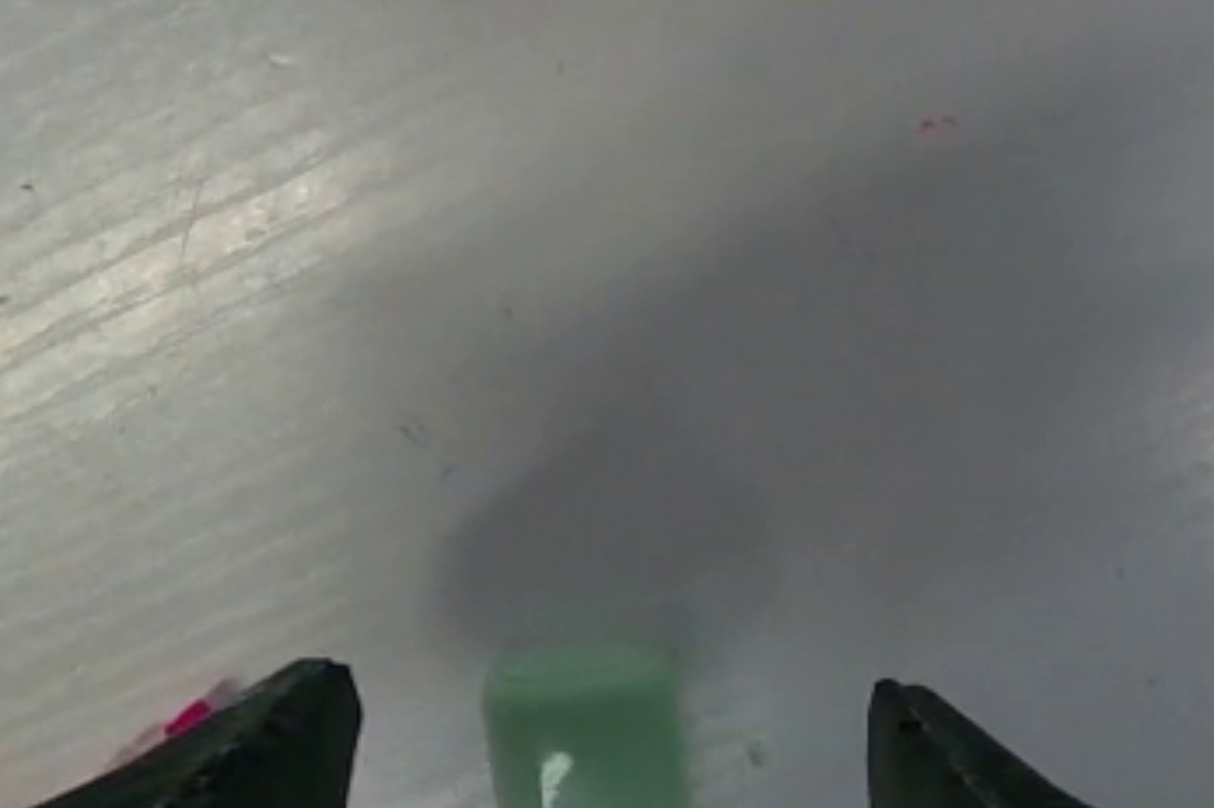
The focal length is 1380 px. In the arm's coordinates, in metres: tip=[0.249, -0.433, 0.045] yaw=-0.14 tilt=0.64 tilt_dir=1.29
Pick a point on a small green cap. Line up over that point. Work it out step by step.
Small green cap: at (593, 806)
Spot straight below the gripper: (592, 648)
Error right in the picture: about 0.000 m
Error up in the picture: about -0.018 m
Picture right, in the arm's axes = (cos(yaw), sin(yaw)) = (cos(-0.14), sin(-0.14)) = (0.990, -0.140)
Picture up, in the arm's axes = (-sin(yaw), cos(yaw)) = (0.140, 0.990)
Move = error right * picture right + error up * picture up = 0.000 * (0.990, -0.140) + (-0.018) * (0.140, 0.990) = (-0.003, -0.018) m
New position = tip + move = (0.249, -0.433) + (-0.003, -0.018) = (0.246, -0.451) m
Distance to move = sqrt((-0.003)^2 + (-0.018)^2) = 0.018 m
Lined up before the move (within 0.02 m)? 0.018 < 0.02, so yes
